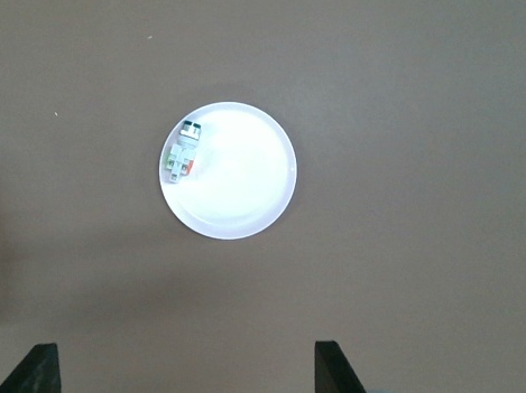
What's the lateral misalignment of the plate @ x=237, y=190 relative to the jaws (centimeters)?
right 4

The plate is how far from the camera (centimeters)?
60

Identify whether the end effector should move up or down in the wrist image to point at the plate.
up

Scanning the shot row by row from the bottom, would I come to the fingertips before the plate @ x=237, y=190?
yes

